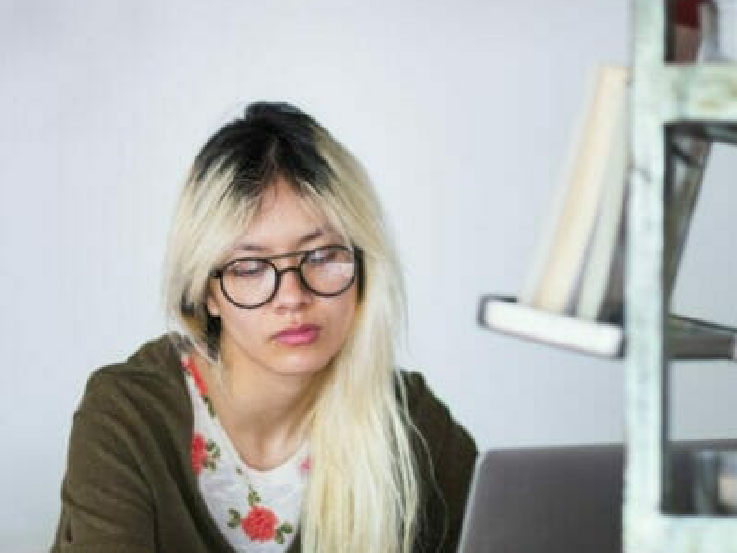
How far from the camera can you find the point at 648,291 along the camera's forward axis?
5.19 feet

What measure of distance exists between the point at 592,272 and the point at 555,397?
13.2 ft

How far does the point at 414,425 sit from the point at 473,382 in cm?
323

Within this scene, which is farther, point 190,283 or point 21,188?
point 21,188

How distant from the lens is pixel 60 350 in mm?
6312

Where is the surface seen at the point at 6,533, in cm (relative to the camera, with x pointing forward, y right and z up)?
(639, -106, -75)

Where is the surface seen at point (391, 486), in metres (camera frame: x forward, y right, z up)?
(2.42, 0.03, -0.23)

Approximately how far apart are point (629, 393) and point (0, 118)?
506 centimetres

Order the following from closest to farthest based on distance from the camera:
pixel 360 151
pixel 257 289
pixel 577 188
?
pixel 577 188, pixel 257 289, pixel 360 151

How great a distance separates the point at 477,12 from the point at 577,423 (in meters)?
1.11

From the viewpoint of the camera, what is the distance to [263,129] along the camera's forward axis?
240 cm

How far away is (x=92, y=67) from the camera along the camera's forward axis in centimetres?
629

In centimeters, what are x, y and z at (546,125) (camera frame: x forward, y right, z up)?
(567, 46, 39)

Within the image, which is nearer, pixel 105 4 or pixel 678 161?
pixel 678 161

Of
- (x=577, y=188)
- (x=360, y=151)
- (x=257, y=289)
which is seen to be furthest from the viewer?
(x=360, y=151)

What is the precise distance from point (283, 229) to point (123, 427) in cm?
28

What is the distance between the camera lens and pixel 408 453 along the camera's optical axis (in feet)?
8.02

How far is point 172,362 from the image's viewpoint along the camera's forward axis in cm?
244

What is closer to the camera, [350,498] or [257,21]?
[350,498]

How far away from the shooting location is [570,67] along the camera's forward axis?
222 inches

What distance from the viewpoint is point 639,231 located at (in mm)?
1579

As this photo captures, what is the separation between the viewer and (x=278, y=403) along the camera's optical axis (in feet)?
8.05

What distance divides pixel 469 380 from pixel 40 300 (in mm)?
1379
